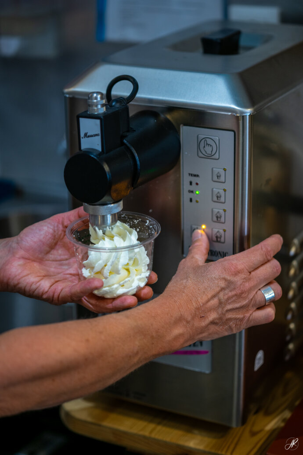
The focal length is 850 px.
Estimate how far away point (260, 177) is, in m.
0.974
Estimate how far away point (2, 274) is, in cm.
101.6
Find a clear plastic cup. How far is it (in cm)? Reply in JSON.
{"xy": [120, 252], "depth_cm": 88.1}
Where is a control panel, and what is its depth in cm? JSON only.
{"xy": [208, 187], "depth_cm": 97.2}
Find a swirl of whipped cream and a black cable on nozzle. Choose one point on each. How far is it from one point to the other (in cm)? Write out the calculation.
Swirl of whipped cream: pixel (117, 262), depth ≈ 88.4 cm
Black cable on nozzle: pixel (118, 80), depth ≈ 91.3 cm
Gap in the image plane ≈ 19.4 cm
Depth gap = 91.3 − 88.4 = 2.9 cm
Straight-line distance = √(gap in the image plane² + depth gap²) = √(19.4² + 2.9²) = 19.6 cm
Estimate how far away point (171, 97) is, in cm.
96.1
